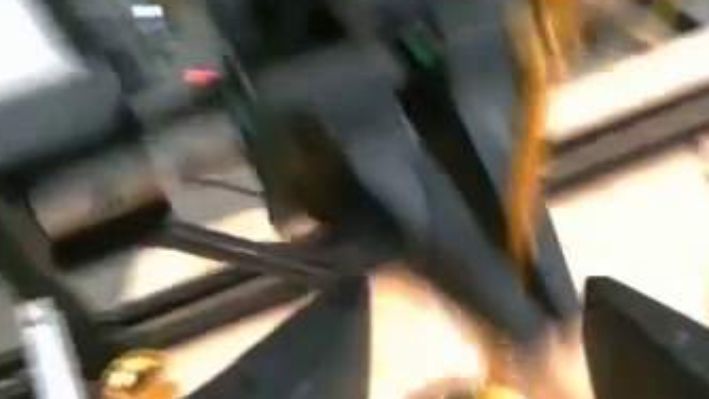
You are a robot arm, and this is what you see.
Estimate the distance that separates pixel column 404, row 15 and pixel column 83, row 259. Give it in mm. It's about 103mm.
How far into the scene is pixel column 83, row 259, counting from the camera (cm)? Approximately 18.5cm.
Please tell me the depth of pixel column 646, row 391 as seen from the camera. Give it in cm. 8.0cm from the camera.
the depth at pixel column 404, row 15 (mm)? It's about 168mm away.
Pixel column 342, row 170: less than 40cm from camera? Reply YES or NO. YES
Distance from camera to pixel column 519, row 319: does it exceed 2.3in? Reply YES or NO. YES
